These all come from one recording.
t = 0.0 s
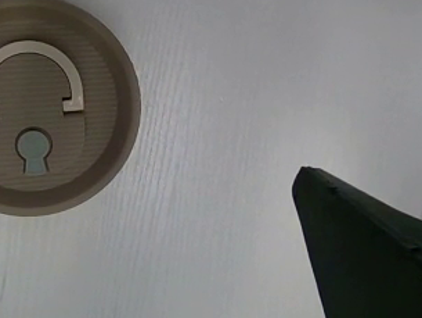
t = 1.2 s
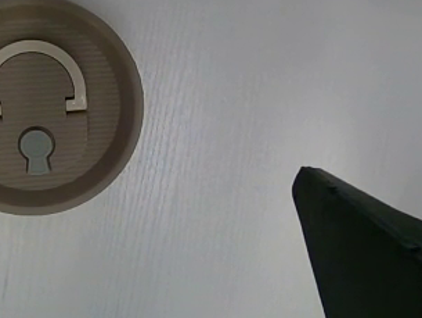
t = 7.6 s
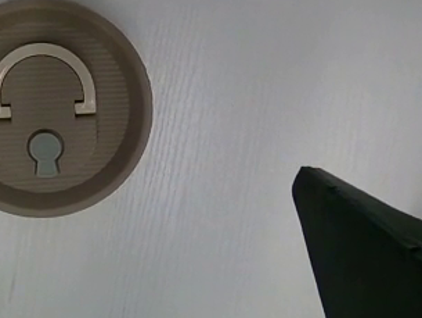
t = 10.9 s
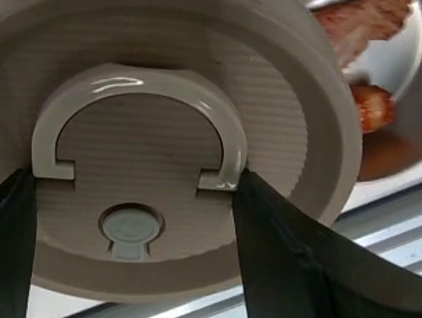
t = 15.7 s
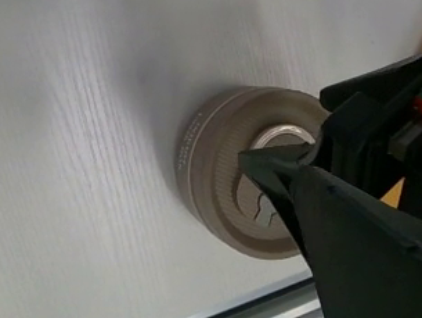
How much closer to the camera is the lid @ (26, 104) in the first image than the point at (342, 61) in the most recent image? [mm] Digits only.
181
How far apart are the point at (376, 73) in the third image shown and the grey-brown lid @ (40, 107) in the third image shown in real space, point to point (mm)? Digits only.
200
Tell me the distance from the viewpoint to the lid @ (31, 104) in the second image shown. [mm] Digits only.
267
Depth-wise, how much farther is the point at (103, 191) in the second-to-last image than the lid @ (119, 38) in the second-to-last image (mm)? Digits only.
24
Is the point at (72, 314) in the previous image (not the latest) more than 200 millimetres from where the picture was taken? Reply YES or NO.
YES
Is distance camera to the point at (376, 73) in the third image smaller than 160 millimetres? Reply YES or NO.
NO
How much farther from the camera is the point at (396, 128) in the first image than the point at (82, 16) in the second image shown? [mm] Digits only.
86
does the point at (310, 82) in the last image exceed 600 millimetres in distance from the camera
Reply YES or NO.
NO
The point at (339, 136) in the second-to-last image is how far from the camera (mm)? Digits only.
138
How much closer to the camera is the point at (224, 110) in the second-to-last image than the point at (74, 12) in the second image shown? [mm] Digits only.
140
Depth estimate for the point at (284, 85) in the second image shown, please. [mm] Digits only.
323
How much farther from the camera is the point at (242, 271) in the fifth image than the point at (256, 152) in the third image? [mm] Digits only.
122
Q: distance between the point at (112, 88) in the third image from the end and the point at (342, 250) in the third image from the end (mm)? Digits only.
185
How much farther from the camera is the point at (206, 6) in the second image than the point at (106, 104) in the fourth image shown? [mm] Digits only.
175
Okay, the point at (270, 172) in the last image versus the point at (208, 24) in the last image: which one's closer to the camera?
point at (270, 172) in the last image
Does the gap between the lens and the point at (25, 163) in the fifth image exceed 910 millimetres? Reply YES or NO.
NO
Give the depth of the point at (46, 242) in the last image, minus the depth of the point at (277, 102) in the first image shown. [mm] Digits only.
55
